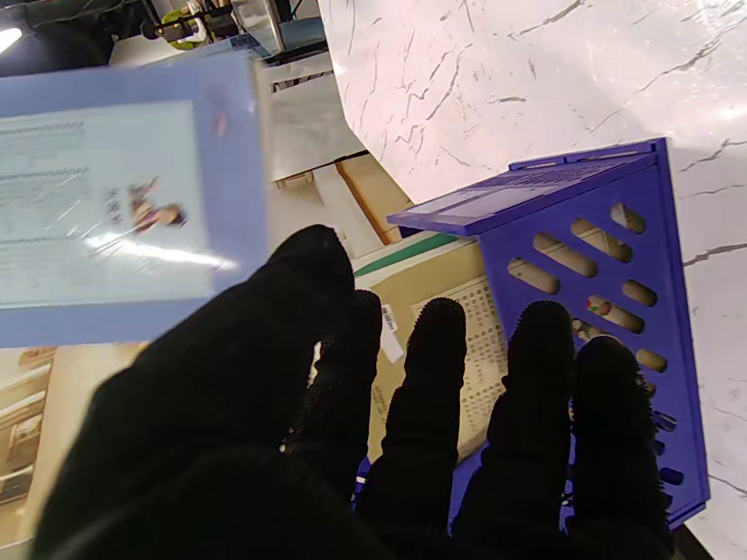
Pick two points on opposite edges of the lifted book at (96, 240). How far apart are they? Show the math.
Actual size ~ 14.5 cm
Edges: (88, 69), (102, 342)
Size in pixels = sqrt((102 - 88)**2 + (342 - 69)**2) = 273 px
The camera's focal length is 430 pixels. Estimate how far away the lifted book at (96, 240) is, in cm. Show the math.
Depth = focal length * actual size / size in pixels = 430 * 14.5 / 273 = 22.8 cm
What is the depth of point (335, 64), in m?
0.846
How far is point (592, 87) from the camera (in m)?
0.267
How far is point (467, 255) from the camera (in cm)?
22.6
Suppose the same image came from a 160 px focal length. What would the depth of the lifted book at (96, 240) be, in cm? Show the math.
Depth = focal length * actual size / size in pixels = 160 * 14.5 / 273 = 8.5 cm
